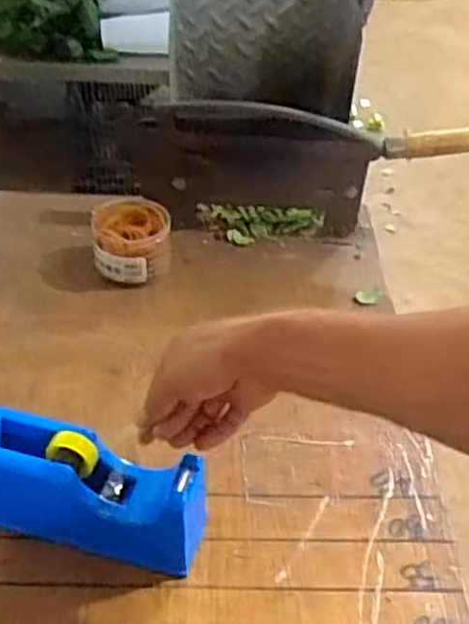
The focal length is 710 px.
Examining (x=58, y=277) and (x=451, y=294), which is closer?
(x=58, y=277)

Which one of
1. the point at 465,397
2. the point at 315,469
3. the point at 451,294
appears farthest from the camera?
the point at 451,294

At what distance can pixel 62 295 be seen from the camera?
87.1 cm

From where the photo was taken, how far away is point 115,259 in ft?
2.861

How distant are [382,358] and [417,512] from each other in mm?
280

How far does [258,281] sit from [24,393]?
0.325 m

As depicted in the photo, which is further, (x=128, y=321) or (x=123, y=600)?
(x=128, y=321)

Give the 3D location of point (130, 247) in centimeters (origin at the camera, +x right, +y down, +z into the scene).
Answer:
(-12.5, -7.5, 86.6)

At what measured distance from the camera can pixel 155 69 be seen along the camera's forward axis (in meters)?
1.381

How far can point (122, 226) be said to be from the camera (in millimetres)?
903

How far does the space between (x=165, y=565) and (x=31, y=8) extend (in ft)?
3.358

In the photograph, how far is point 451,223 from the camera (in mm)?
2315

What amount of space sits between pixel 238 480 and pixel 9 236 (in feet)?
1.600

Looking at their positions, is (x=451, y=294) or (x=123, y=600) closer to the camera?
(x=123, y=600)

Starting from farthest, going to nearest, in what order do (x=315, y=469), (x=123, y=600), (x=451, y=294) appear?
(x=451, y=294) > (x=315, y=469) > (x=123, y=600)

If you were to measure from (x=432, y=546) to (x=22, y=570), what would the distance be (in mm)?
363

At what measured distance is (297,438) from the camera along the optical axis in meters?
0.724

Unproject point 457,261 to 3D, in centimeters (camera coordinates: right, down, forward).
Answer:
(67.0, -14.8, 218.6)

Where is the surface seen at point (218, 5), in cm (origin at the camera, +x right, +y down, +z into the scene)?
(-2.5, -44.7, 110.5)

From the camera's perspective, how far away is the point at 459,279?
213.5 centimetres

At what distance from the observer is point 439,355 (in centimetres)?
41.6

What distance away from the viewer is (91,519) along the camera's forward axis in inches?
22.95

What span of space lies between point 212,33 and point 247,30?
0.178 feet
